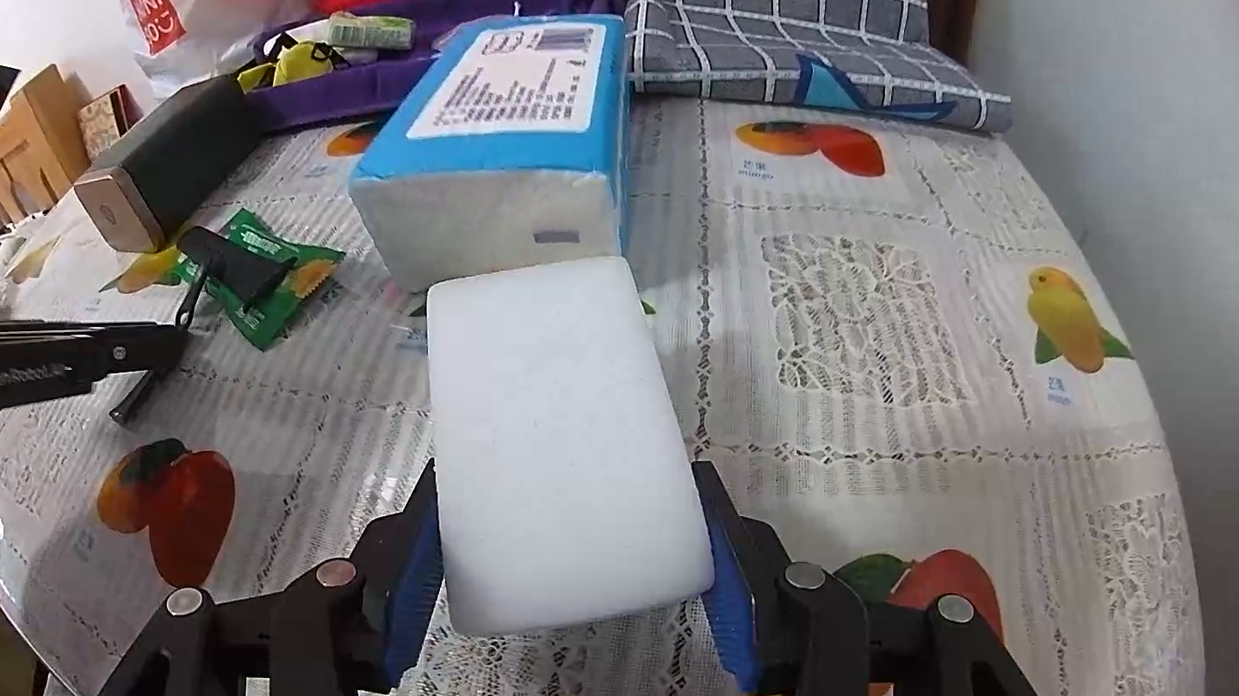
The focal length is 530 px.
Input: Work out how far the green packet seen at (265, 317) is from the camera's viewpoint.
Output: 193 mm
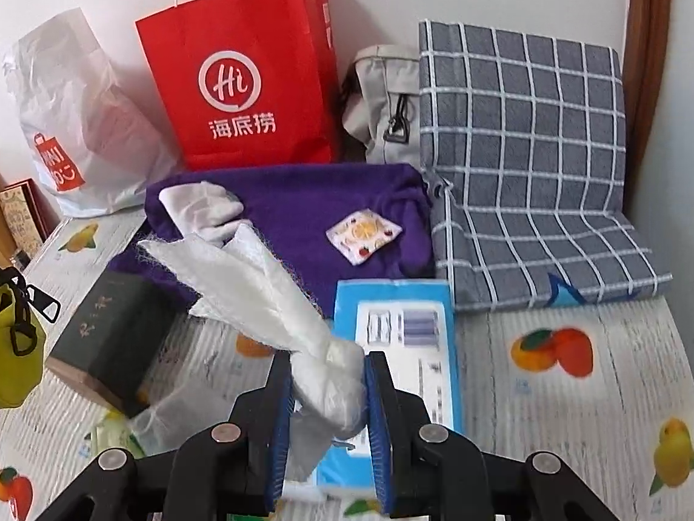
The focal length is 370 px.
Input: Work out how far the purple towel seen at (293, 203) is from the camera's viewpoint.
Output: 462 mm
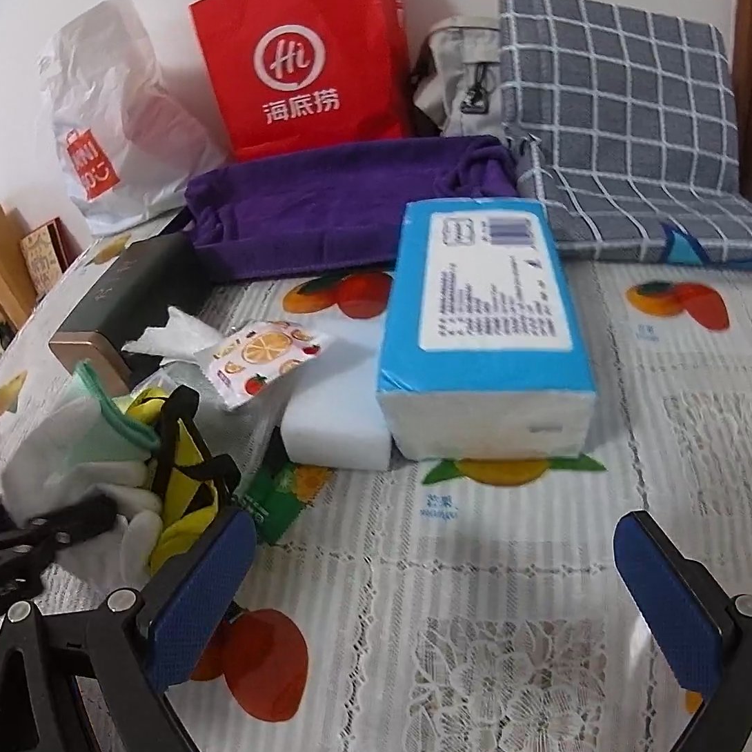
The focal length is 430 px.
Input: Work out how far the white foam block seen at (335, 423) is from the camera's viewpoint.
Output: 185 mm
